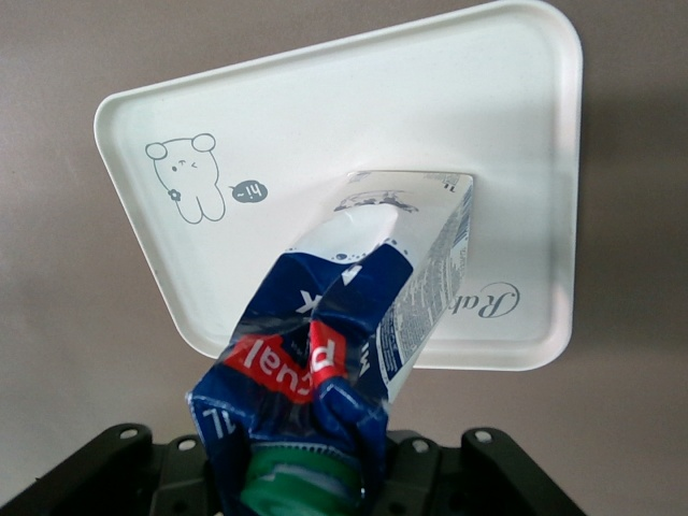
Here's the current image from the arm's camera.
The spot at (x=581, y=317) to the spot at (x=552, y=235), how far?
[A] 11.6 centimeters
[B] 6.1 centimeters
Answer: B
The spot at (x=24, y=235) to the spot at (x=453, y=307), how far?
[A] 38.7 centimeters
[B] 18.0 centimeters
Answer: A
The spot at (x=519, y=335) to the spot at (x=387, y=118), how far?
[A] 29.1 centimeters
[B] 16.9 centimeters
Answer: B
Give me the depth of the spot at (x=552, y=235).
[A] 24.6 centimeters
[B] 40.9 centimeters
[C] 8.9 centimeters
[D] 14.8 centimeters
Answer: A
